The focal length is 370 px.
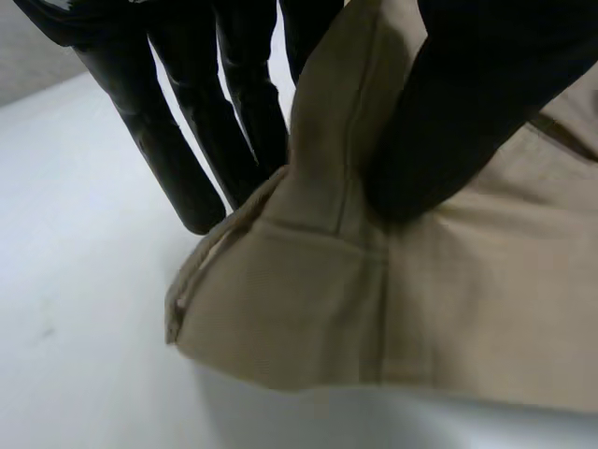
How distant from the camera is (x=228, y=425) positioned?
136mm

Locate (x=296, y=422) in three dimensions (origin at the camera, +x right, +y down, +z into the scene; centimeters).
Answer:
(-0.1, 7.1, 13.3)

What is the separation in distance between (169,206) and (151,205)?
0.052 ft

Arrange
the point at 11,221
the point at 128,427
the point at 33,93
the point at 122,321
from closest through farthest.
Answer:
1. the point at 128,427
2. the point at 122,321
3. the point at 11,221
4. the point at 33,93

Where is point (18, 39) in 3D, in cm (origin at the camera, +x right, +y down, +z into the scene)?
(-43.9, -29.3, 56.8)

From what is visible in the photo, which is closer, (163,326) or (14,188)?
(163,326)

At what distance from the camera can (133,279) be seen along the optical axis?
207 millimetres

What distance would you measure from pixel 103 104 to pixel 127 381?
0.422 meters

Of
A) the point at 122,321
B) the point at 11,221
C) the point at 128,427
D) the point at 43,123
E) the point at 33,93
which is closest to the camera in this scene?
the point at 128,427

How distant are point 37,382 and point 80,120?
1.211 ft

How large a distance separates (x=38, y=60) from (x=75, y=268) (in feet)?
1.807

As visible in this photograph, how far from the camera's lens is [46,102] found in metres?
0.553

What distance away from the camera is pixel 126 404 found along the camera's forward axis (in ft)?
0.498

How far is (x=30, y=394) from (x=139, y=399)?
0.194 ft

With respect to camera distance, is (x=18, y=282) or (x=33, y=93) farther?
(x=33, y=93)

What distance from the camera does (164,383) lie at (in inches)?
6.11

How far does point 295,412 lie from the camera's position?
0.135 meters

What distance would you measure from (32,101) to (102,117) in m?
0.251

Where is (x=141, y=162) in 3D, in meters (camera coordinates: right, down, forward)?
(-0.136, -0.056, 0.313)

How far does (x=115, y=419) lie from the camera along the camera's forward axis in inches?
5.84

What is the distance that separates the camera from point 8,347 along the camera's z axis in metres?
0.191

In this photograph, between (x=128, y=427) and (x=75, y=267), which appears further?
(x=75, y=267)

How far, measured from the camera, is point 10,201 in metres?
0.323
